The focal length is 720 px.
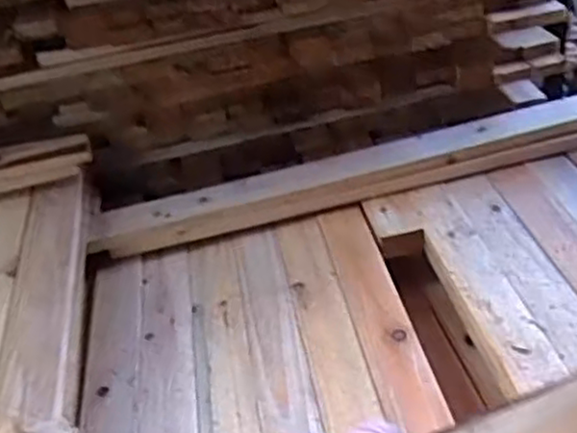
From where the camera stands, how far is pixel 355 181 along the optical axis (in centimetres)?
68.2

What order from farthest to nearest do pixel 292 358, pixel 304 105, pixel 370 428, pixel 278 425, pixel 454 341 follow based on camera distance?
pixel 304 105
pixel 454 341
pixel 292 358
pixel 278 425
pixel 370 428

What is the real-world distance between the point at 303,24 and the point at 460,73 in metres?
0.177

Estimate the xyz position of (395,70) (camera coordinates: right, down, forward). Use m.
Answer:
(0.114, -0.155, 0.763)

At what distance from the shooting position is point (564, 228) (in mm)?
616

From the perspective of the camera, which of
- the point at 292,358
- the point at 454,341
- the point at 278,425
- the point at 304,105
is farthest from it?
the point at 304,105

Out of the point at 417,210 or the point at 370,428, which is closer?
the point at 370,428

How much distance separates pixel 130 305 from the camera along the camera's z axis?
24.32 inches

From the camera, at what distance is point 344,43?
0.741m

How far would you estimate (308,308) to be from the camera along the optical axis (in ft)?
1.942

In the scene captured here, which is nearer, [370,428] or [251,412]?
[370,428]

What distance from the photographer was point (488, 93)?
0.804m

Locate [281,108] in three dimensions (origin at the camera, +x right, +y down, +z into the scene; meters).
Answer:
(-0.008, -0.115, 0.767)

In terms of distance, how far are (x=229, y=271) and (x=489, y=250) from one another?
226mm

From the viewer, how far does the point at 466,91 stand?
794 mm

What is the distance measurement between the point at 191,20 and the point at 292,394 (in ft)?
1.223

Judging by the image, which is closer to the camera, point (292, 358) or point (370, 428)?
point (370, 428)

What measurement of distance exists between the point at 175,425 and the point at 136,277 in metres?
0.178

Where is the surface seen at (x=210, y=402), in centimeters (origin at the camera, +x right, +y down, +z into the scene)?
(-5.6, 13.3, 52.2)

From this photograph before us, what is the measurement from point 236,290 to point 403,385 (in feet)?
0.585

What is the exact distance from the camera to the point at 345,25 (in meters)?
0.737

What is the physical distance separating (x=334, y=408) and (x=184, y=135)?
0.375 meters

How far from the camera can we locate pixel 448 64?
758mm
